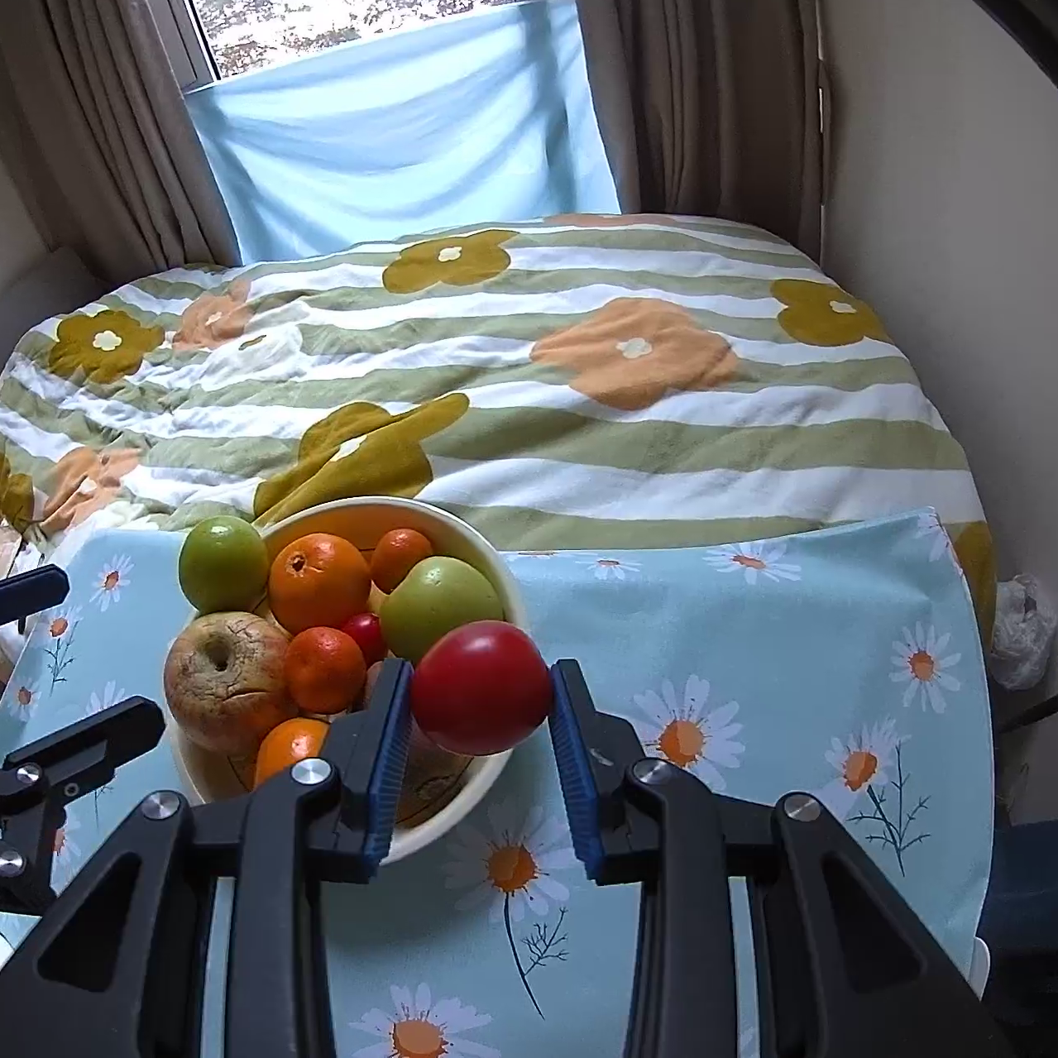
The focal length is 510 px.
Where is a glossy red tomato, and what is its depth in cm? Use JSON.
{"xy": [481, 690], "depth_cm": 10.2}
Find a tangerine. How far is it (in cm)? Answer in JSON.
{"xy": [320, 574], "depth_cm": 24.7}
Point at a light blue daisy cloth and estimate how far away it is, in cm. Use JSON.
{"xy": [821, 660], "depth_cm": 21.6}
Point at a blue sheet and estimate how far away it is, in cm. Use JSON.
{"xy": [463, 118], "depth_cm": 97.8}
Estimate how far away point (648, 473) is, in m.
0.540
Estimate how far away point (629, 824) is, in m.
0.065
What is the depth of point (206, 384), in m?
0.857
